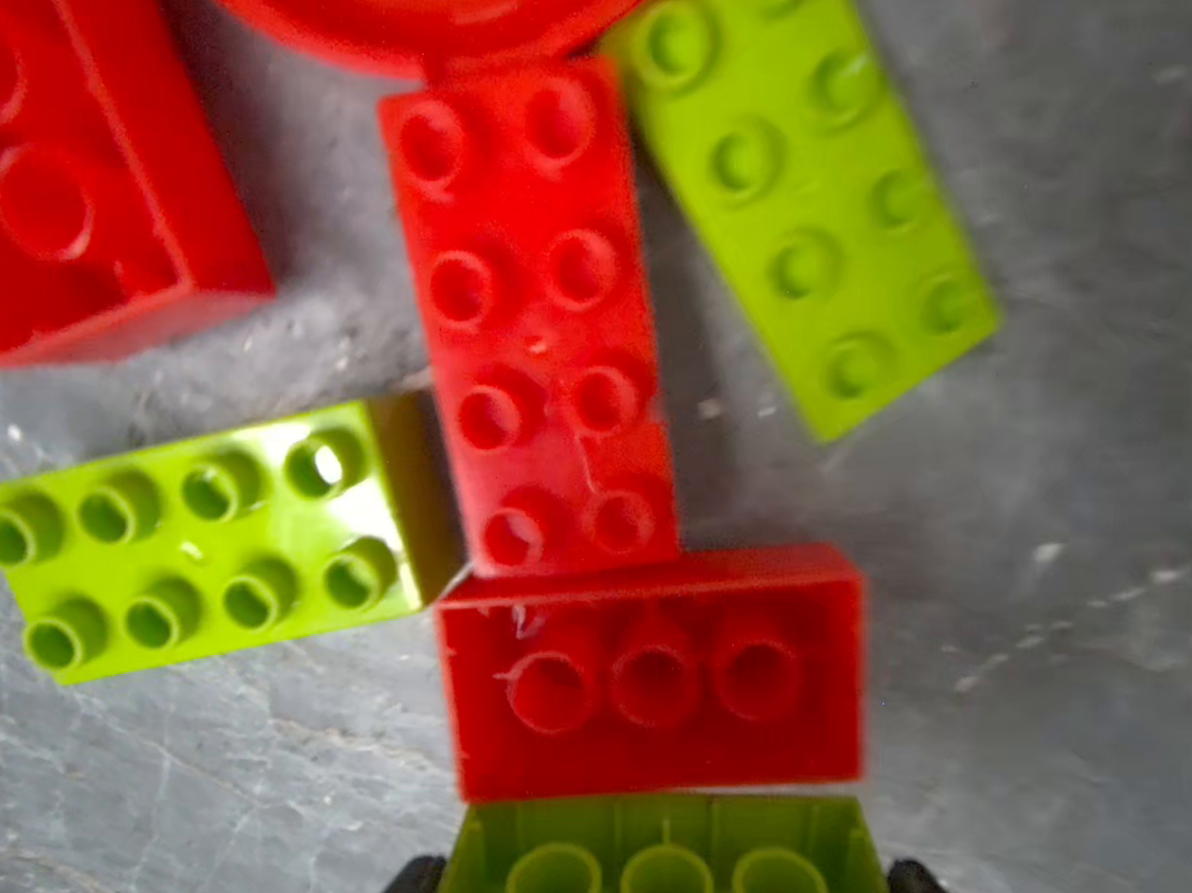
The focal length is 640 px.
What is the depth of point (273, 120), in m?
0.10
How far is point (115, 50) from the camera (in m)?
0.08
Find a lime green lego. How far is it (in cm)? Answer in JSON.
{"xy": [246, 537], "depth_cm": 9.7}
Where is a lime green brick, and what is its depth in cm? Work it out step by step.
Location: (771, 115)
Endpoints: (702, 234), (910, 119)
Apparent size = sqrt((910 - 702)**2 + (234 - 119)**2) = 238 px
Actual size ~ 3.3 cm
Distance = focal length * actual size / apparent size = 640 * 3.3 / 238 = 8.9 cm
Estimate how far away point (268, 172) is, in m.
0.10
